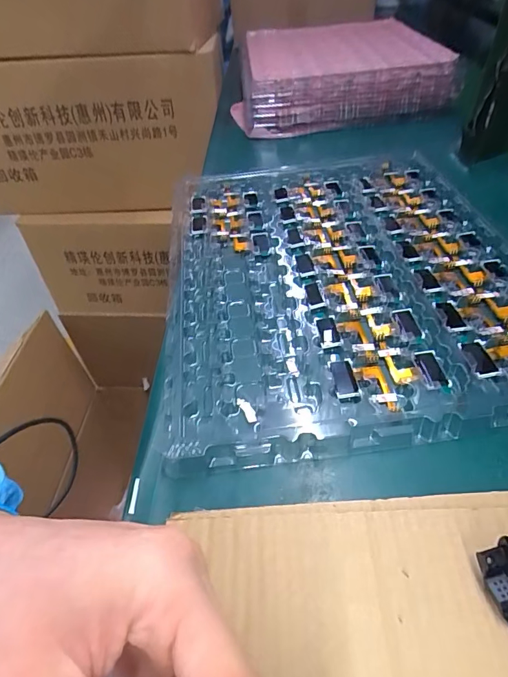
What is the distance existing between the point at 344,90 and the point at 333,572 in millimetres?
611

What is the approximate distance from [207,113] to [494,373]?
67.4 cm

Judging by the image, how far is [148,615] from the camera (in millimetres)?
122

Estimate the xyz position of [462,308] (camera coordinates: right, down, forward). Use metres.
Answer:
(0.163, -0.024, 0.332)

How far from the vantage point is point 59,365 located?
74.0 cm

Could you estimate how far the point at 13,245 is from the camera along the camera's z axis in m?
1.362

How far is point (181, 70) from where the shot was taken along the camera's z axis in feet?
2.248

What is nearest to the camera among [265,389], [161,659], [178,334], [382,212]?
[161,659]

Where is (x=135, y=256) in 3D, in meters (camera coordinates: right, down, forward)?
(-0.243, -0.169, 0.871)

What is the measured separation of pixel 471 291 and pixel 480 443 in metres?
0.141

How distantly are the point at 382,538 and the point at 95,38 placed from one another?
1121 mm

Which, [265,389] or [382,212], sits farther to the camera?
[382,212]

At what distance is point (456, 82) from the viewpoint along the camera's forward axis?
600 millimetres

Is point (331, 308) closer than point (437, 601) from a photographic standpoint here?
No

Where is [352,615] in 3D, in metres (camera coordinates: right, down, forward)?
(0.044, 0.125, 0.191)

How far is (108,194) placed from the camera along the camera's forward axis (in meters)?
0.827

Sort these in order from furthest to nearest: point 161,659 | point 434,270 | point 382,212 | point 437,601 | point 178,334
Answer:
point 382,212
point 434,270
point 178,334
point 437,601
point 161,659

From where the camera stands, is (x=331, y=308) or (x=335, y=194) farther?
(x=335, y=194)

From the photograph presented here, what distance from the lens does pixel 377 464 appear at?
25.3cm

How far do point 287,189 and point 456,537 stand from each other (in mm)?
400

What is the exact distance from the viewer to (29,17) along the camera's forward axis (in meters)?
0.679

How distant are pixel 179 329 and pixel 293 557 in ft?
0.588

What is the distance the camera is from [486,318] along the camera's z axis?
0.323 metres
